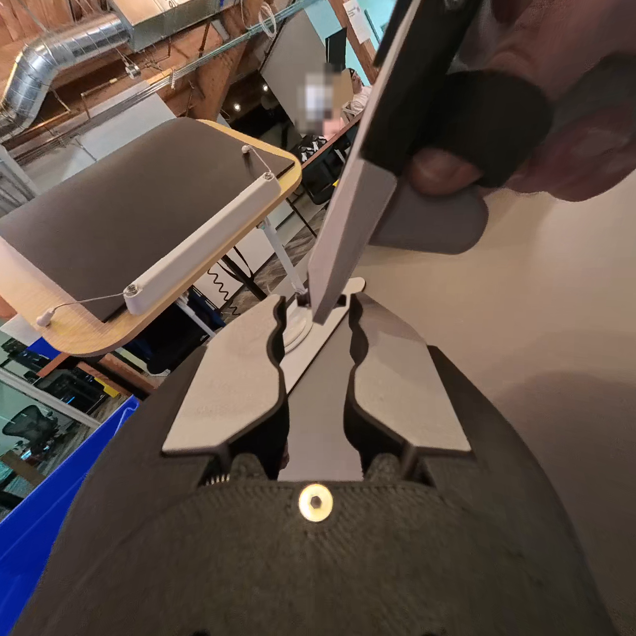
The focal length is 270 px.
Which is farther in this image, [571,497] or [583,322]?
[583,322]

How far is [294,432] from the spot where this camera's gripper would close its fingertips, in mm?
155

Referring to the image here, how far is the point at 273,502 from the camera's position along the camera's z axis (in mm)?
49

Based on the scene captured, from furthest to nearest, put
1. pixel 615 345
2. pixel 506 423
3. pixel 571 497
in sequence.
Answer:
1. pixel 615 345
2. pixel 571 497
3. pixel 506 423

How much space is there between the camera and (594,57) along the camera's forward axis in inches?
2.70

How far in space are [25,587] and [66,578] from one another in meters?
0.41

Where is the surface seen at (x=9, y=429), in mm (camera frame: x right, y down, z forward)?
(-5050, 1819, 4367)

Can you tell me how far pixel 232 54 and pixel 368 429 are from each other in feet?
22.13

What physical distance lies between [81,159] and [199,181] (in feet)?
15.61

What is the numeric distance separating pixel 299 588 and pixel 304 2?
7.42 m

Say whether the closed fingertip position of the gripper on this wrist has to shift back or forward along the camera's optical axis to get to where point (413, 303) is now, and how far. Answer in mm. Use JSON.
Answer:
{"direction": "forward", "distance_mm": 125}

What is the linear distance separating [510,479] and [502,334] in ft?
0.51

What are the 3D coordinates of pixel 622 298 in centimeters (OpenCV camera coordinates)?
(17.3, -1.1, 15.1)

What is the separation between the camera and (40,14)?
265.7 cm

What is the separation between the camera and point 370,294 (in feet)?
1.10

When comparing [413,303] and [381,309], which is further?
[413,303]

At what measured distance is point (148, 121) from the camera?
3.89m

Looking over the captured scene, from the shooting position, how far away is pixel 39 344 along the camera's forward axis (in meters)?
1.21

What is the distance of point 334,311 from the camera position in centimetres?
35.6

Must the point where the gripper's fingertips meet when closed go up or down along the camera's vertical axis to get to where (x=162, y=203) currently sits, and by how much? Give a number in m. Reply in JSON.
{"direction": "up", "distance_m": 0.123}

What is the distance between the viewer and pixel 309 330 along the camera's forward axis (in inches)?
14.03

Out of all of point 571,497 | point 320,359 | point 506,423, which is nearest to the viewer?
point 506,423

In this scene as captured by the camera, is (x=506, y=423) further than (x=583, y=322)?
No

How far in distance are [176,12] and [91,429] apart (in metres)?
5.48

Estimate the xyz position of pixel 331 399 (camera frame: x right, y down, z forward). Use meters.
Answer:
(0.012, 0.075, 0.244)

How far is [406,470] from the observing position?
64mm

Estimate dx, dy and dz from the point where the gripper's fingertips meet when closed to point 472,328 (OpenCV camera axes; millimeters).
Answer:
(117, 18, 59)
